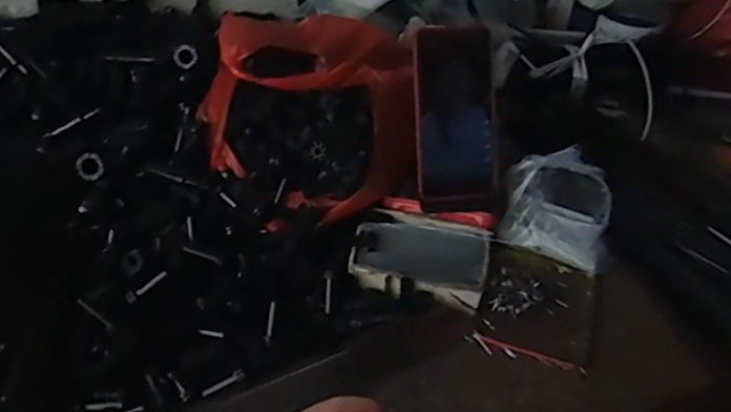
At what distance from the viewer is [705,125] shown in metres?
0.922

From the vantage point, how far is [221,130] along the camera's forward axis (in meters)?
0.647

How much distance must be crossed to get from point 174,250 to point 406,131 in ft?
0.842

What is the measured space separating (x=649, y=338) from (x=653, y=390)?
4.8cm

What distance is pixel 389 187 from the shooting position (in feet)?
2.127

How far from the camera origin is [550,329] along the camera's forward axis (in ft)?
1.923

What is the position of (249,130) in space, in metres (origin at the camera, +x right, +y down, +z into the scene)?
(-0.119, -0.077, 0.651)

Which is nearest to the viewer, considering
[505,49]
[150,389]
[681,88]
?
[150,389]

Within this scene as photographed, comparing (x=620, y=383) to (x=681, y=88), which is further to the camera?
(x=681, y=88)

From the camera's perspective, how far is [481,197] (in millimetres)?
638

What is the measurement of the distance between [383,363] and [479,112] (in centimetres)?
25.7

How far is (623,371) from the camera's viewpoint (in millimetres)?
571

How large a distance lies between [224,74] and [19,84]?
0.789 feet

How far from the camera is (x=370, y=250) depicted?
0.613 meters

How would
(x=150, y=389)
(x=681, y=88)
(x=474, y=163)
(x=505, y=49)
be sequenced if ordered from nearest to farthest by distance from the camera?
(x=150, y=389) < (x=474, y=163) < (x=505, y=49) < (x=681, y=88)

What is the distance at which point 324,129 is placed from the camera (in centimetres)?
66.6

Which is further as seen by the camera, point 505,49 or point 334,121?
point 505,49

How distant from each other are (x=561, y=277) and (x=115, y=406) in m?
0.423

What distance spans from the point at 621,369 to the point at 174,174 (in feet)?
1.477

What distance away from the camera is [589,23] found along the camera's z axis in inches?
36.33

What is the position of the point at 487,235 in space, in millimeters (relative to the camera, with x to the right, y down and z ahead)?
(122, 30, 632)

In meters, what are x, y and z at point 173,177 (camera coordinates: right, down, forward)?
(-0.182, -0.027, 0.604)
